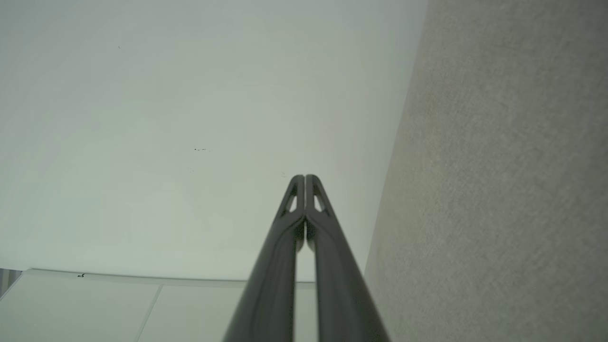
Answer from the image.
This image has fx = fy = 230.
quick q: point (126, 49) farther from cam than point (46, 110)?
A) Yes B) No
B
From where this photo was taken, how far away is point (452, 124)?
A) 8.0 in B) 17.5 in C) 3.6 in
A
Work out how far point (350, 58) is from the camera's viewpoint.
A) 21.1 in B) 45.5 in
A
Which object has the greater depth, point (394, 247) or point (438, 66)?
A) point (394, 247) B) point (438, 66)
A
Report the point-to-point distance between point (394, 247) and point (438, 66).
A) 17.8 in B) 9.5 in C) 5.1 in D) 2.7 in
B
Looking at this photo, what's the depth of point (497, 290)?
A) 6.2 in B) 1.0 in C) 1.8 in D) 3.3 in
A
